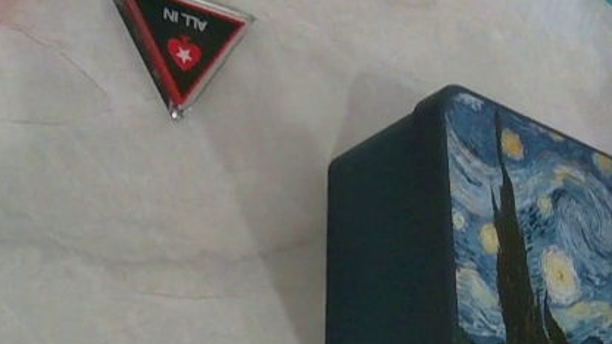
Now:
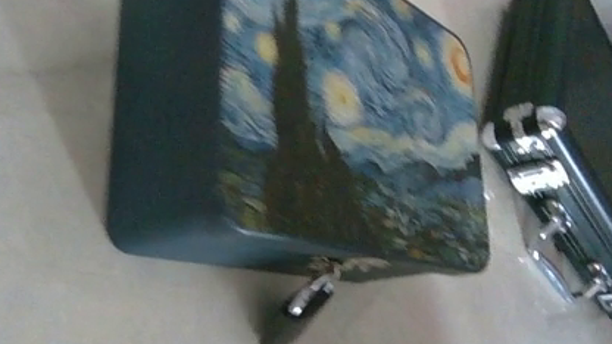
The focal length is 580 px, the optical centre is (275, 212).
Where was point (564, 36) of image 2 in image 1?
out of view
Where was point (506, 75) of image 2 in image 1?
out of view
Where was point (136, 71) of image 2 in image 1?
[352, 249]
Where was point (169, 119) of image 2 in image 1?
[396, 307]
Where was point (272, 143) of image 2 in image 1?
[502, 336]
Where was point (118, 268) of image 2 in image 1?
out of view
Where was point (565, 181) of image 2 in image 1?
out of view
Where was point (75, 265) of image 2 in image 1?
out of view
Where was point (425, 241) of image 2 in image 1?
out of view
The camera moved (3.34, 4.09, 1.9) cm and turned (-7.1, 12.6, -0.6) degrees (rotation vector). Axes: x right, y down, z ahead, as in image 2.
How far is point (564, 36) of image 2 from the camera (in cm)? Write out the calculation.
Same point in image 1: out of view, so can't triangulate
Depth ≈ 47.5 cm
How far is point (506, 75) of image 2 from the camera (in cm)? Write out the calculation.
Same point in image 1: out of view, so can't triangulate
Depth ≈ 48.7 cm
